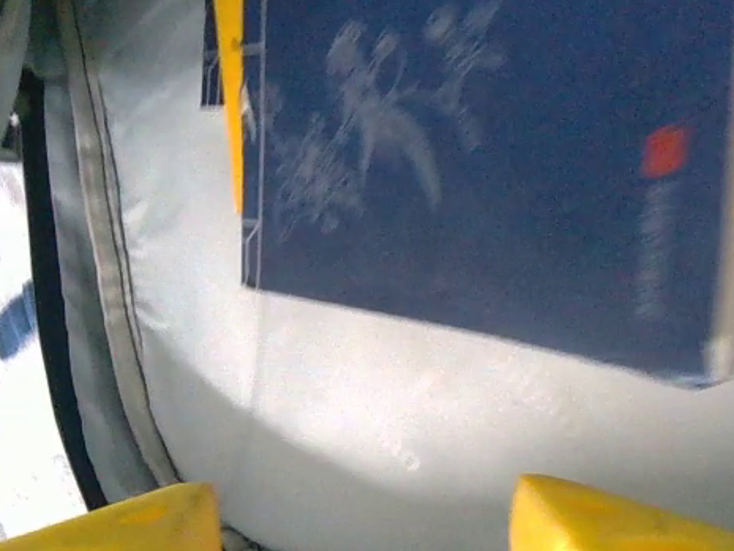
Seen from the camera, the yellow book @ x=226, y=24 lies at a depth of 0.182 metres.
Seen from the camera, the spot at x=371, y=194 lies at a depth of 0.150 metres.
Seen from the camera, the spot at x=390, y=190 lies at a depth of 0.146 metres.
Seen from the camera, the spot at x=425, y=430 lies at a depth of 0.175 metres.
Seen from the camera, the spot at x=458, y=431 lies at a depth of 0.168 metres.
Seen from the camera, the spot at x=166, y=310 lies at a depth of 0.248 metres.
